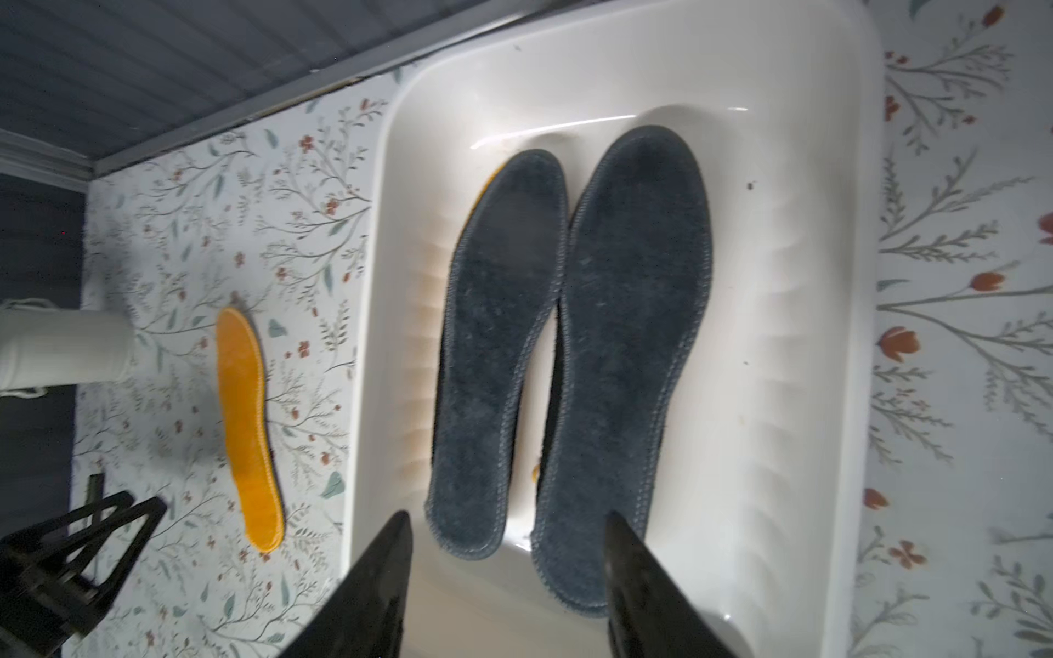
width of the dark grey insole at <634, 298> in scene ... 6.7cm
